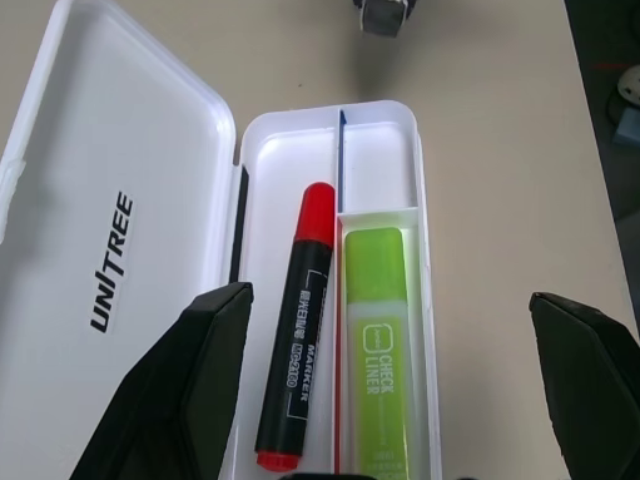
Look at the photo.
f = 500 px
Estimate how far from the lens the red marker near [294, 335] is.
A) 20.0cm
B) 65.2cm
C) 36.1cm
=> A)
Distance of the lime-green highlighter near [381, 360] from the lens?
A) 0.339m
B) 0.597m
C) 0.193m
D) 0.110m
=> C)
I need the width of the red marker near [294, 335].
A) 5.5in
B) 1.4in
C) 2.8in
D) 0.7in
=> D)
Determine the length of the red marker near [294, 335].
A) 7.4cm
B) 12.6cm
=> B)
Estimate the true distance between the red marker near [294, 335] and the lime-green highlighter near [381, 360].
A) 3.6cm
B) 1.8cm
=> A)
